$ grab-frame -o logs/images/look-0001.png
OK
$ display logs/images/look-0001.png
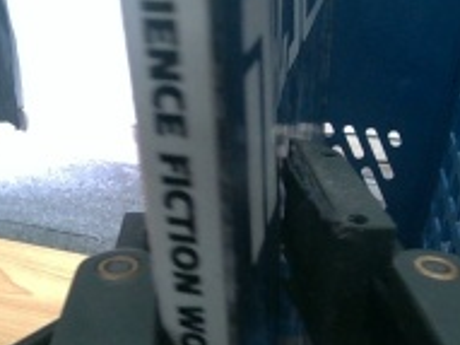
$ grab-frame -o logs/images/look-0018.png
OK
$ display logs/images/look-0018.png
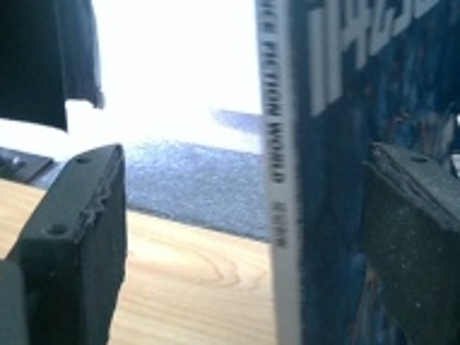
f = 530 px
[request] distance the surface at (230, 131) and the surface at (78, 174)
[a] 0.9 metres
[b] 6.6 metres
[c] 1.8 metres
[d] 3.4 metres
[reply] [c] 1.8 metres
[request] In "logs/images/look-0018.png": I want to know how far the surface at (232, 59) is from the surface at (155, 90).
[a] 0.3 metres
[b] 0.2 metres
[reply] [a] 0.3 metres
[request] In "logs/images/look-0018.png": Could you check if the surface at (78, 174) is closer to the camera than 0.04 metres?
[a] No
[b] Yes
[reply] [a] No
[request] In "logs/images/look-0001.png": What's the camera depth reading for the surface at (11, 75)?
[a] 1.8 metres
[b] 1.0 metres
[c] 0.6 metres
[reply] [a] 1.8 metres
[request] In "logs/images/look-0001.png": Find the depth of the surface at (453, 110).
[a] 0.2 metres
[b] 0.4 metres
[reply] [a] 0.2 metres
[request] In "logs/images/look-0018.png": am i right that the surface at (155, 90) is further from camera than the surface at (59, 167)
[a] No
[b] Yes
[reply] [b] Yes
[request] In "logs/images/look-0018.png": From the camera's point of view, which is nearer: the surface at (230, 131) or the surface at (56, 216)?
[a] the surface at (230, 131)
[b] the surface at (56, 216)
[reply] [b] the surface at (56, 216)
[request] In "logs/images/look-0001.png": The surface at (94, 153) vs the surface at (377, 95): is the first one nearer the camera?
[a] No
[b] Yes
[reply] [a] No
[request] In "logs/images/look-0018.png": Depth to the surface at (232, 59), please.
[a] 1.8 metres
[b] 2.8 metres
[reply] [a] 1.8 metres
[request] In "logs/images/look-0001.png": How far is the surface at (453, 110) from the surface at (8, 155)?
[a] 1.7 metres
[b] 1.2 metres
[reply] [a] 1.7 metres
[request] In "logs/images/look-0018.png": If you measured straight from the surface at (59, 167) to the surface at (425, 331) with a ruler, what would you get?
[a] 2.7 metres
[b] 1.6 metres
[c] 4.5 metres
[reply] [b] 1.6 metres
